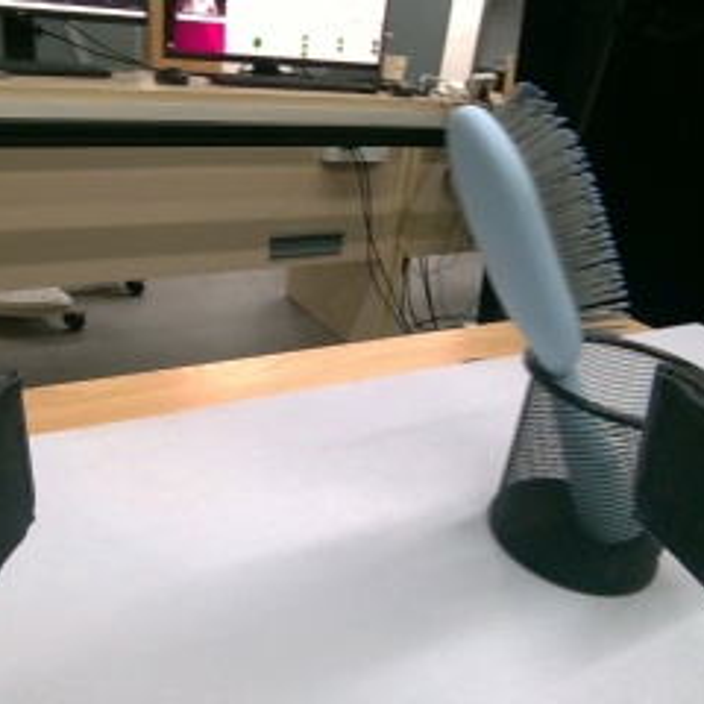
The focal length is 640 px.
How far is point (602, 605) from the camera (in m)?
0.293
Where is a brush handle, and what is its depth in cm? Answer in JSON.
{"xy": [503, 212], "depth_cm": 23.3}
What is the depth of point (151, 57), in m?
1.624
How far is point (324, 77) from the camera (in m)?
1.694
